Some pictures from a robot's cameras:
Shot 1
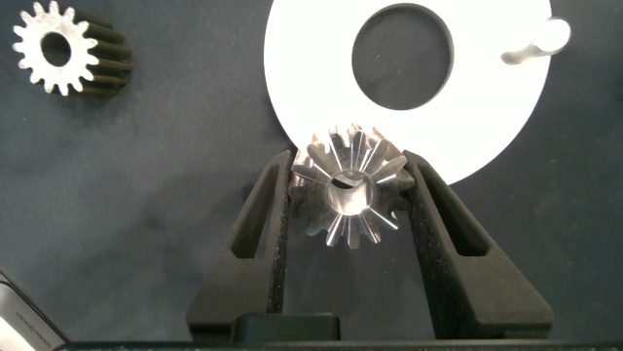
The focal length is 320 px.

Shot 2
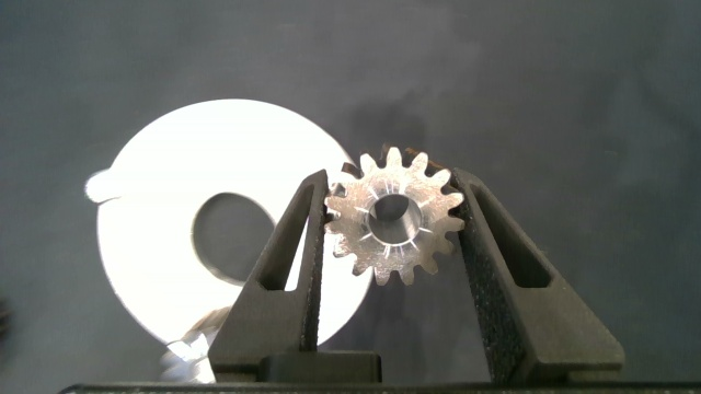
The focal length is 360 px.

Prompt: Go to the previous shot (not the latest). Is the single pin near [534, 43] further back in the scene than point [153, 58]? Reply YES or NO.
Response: NO

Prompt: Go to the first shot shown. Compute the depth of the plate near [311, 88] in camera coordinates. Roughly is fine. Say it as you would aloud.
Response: Sixteen centimetres

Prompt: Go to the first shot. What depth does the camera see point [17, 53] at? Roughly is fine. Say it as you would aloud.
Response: Seventeen centimetres

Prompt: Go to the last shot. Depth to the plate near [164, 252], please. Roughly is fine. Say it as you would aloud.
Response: Eighteen centimetres

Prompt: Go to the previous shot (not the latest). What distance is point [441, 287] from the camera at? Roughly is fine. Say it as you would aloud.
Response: Eight centimetres

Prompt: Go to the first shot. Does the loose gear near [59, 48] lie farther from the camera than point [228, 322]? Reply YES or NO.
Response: YES

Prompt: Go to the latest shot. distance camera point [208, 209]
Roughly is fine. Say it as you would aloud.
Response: Eighteen centimetres

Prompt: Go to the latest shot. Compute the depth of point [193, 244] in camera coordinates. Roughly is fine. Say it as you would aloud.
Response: Nineteen centimetres

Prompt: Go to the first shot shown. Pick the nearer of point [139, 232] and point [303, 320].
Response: Point [303, 320]

